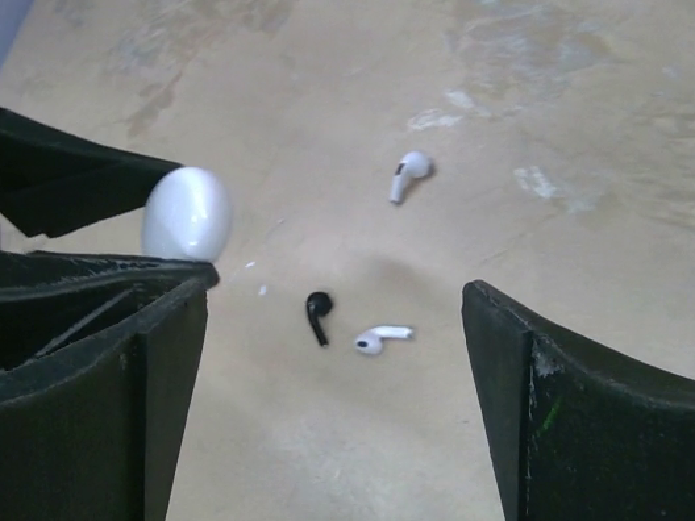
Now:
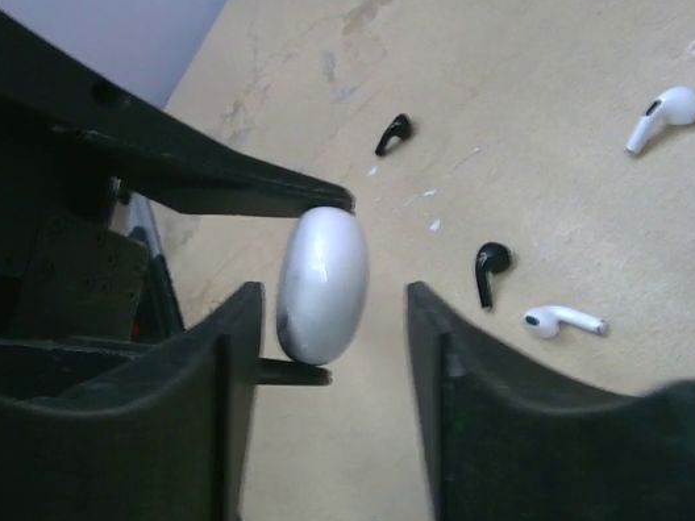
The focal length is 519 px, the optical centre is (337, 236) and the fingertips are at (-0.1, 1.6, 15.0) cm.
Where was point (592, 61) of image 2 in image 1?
[350, 139]
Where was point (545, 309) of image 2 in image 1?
[369, 332]
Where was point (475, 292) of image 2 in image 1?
[313, 336]
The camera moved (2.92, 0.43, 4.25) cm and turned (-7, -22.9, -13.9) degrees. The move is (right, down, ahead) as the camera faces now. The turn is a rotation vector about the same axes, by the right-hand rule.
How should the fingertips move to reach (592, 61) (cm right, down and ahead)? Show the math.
In image 1: (350, 139)
Lens distortion: small, but the parallax is too slight for a reliable depth
Estimated depth ~ 25.5 cm
Right of the camera ~ 12.7 cm
Down from the camera ~ -8.7 cm
Offset = (right, down, depth) - fingertips = (12.7, -8.7, 25.5) - (-0.1, 1.6, 15.0) = (12.8, -10.3, 10.5) cm
Is that point where the fingertips would close? no
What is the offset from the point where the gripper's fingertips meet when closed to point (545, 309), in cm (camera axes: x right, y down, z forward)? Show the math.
In image 1: (369, 332)
Lens distortion: small, but the parallax is too slight for a reliable depth
Estimated depth ~ 22.8 cm
Right of the camera = (x - centre x) * depth / focal length = (545 - 337) * 22.8 / 519 = 9.1 cm
Down from the camera = (y - centre y) * depth / focal length = (309 - 236) * 22.8 / 519 = 3.2 cm
Offset = (right, down, depth) - fingertips = (9.1, 3.2, 22.8) - (-0.1, 1.6, 15.0) = (9.2, 1.6, 7.8) cm
Is that point where the fingertips would close? no
